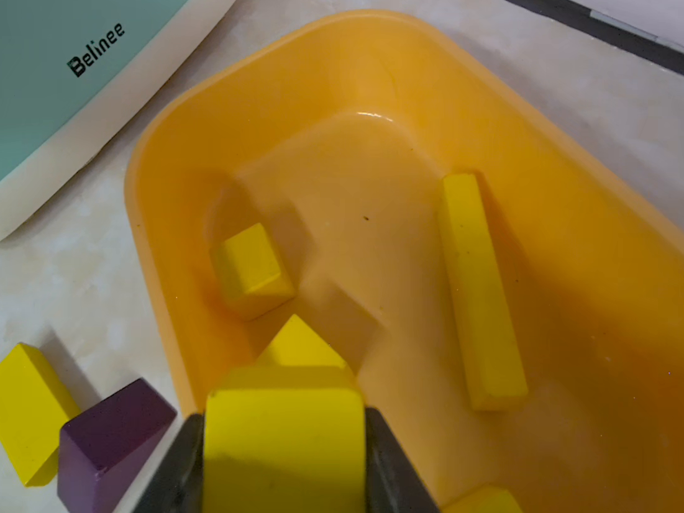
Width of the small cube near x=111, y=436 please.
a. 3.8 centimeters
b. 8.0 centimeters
a
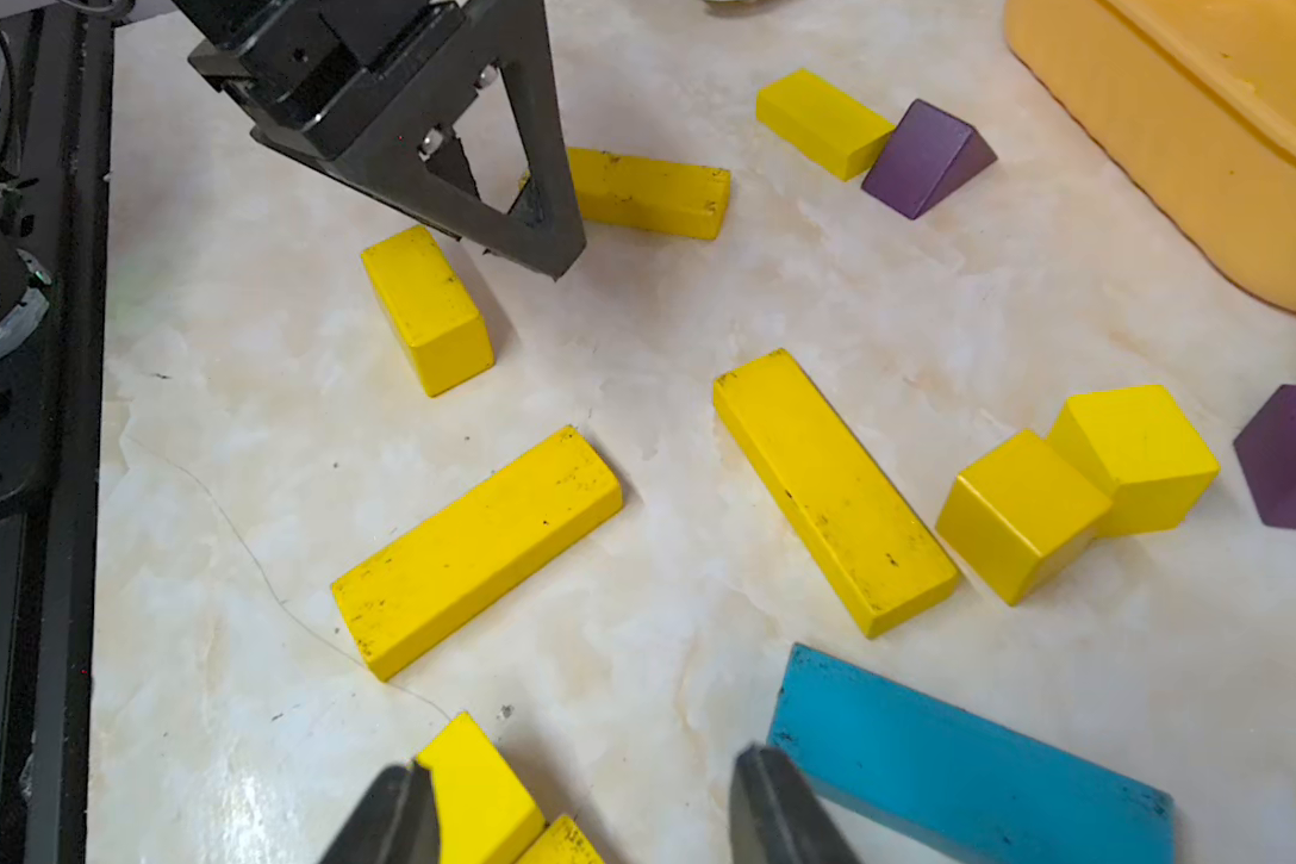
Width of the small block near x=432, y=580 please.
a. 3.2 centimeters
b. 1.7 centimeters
a
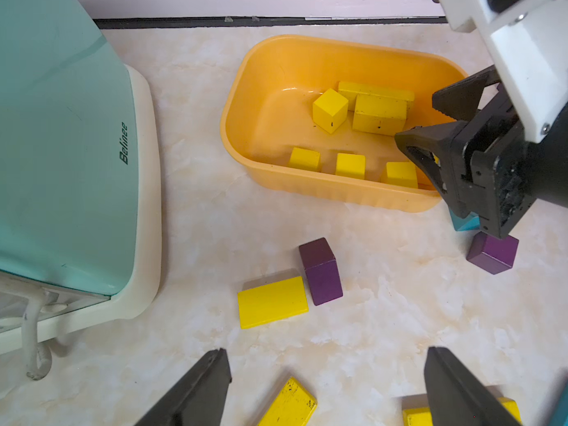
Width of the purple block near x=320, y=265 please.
2.8 centimeters
